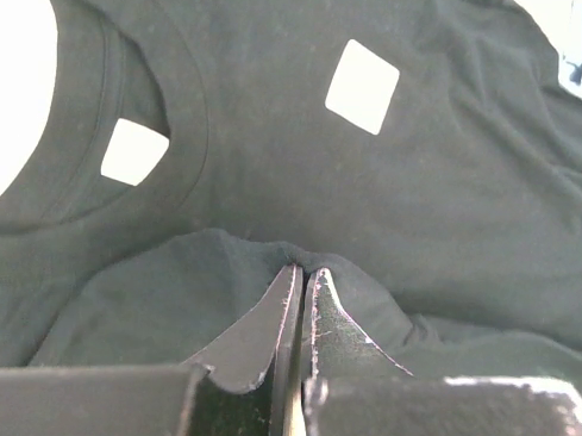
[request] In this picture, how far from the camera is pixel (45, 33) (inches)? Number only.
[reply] 9.5
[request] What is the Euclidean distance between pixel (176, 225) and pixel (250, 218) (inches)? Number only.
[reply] 1.9
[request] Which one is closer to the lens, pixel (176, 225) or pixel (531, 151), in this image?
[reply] pixel (176, 225)
